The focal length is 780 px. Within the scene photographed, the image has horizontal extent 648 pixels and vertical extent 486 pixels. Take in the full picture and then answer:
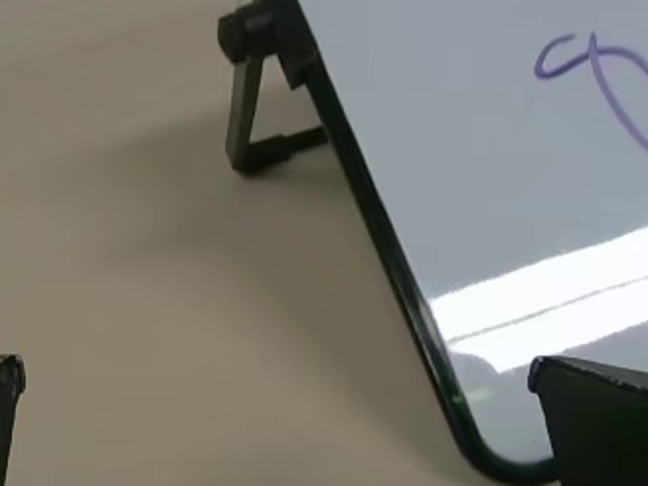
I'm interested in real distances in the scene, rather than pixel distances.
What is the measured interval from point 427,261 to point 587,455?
10.1 cm

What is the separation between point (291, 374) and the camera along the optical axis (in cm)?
23.1

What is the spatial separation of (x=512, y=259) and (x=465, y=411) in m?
0.038

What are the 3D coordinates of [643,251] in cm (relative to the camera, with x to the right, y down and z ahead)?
(7.6, 0.3, 20.0)

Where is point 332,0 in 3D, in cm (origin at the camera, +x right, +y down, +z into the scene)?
(0.2, -6.0, 20.3)

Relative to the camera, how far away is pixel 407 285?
7.51 inches

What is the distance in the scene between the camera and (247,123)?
263 millimetres

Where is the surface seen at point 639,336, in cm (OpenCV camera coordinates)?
(7.4, 2.3, 19.3)

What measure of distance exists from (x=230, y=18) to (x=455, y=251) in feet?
0.284

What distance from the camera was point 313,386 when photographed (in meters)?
0.227

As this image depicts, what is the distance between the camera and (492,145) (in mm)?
199

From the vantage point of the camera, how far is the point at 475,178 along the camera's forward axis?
7.75 inches

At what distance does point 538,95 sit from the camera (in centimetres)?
20.4

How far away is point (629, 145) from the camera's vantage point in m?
0.205

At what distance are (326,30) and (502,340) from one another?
87 millimetres

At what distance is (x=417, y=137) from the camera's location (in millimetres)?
198

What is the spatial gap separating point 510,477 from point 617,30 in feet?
0.378

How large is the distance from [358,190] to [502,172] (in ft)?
0.115
